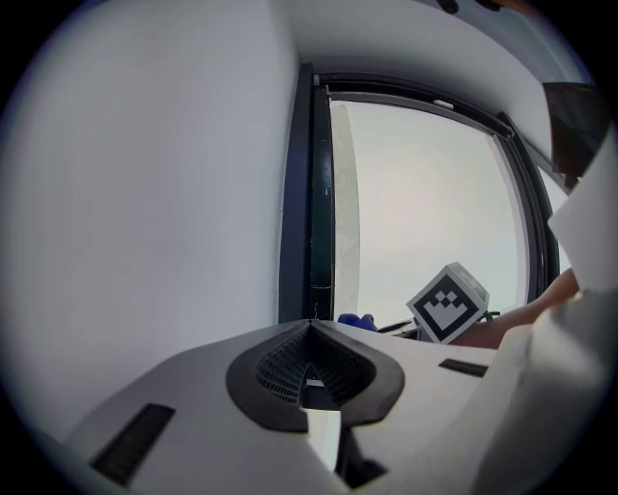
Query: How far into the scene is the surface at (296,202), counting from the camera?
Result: 0.222 metres or so.
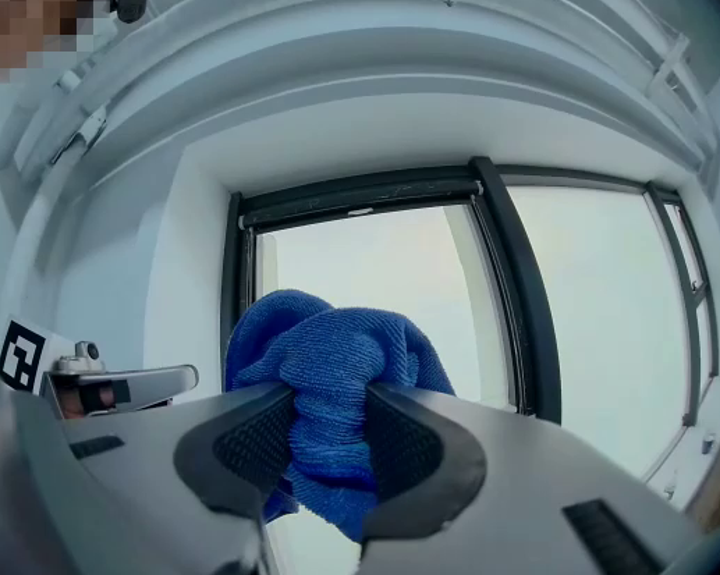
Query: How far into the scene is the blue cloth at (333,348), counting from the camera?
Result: 0.094 metres or so.
